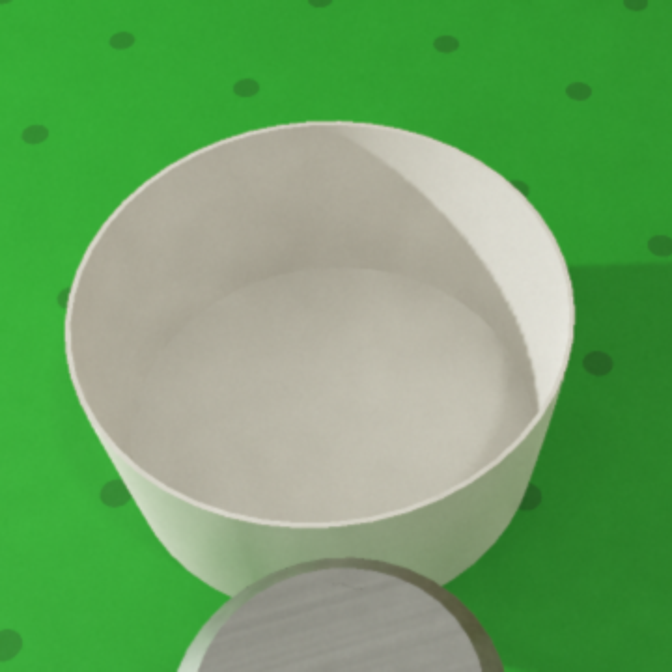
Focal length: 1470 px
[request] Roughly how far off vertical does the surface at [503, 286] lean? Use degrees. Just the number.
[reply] 6
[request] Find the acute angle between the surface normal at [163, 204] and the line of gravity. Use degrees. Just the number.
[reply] 85
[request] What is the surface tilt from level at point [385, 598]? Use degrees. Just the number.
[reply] 0
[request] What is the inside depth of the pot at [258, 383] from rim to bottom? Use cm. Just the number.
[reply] 5.5
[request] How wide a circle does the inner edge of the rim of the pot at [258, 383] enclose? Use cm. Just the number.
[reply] 12.3
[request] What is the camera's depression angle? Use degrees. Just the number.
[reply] 54
